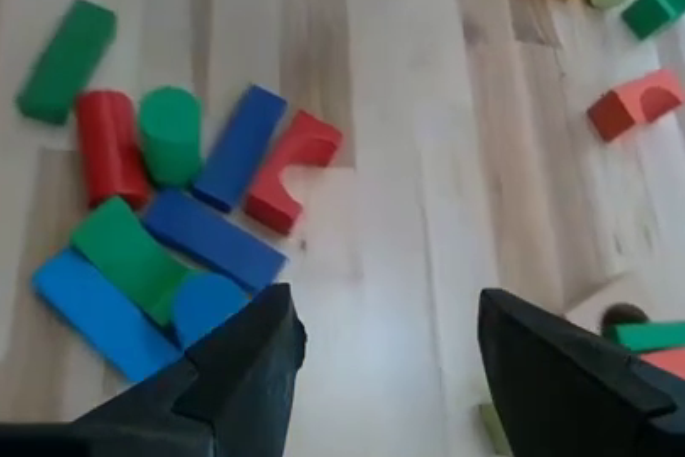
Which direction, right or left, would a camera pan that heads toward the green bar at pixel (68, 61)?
left

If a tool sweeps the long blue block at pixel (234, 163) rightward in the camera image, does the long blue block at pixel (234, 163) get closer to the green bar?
no

